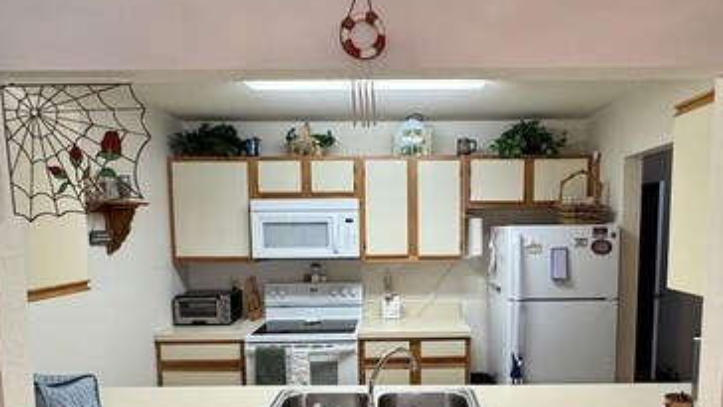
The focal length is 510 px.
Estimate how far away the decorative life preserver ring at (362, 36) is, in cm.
128.6
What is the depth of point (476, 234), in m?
3.504
